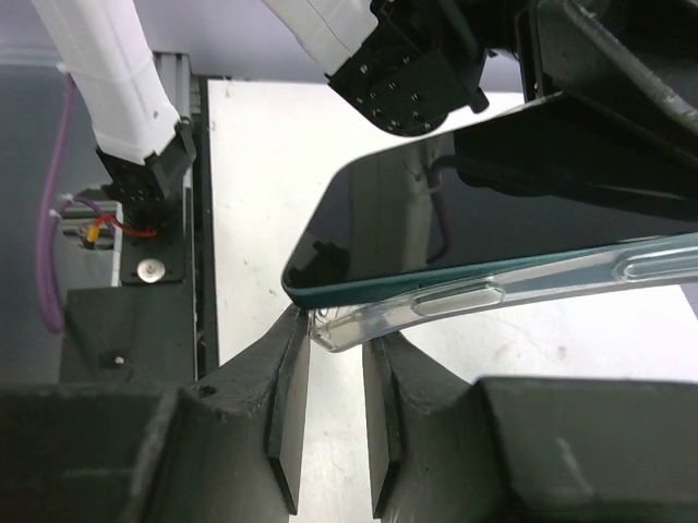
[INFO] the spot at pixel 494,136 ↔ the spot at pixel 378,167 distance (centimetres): 3.6
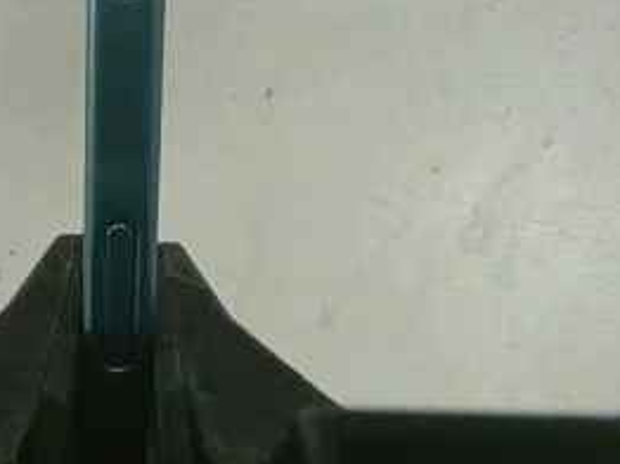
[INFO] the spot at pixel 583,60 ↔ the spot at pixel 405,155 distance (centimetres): 7.7
